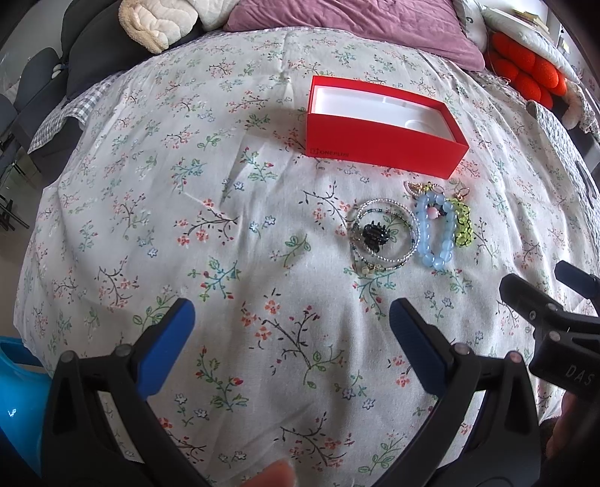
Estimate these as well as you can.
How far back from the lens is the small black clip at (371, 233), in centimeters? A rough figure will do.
19 cm
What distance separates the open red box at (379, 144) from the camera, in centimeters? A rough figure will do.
21 cm
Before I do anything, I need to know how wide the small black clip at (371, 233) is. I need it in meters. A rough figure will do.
0.02 m
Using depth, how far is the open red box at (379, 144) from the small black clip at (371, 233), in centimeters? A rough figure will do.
10 cm
